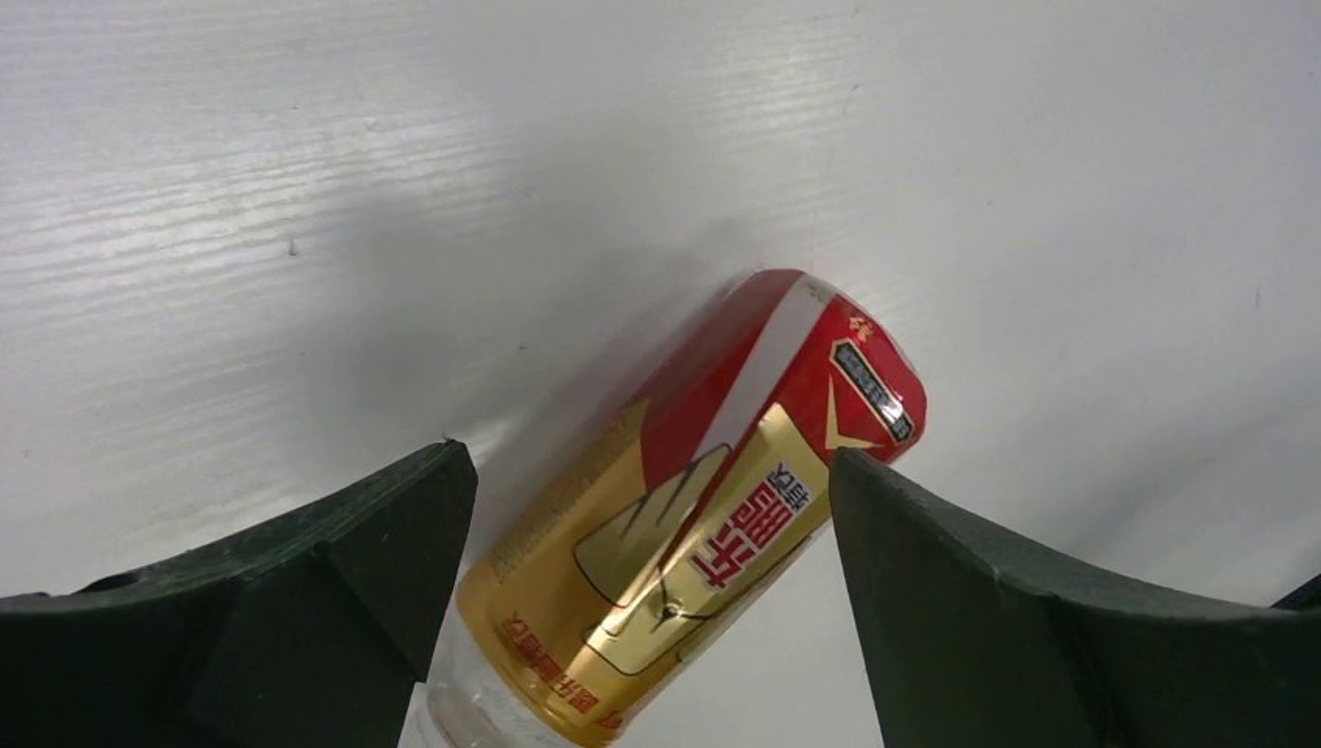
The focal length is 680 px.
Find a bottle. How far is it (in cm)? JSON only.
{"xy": [672, 521], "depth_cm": 17.7}
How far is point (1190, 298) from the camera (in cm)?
33.9
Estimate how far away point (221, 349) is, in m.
0.18
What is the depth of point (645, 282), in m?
0.23
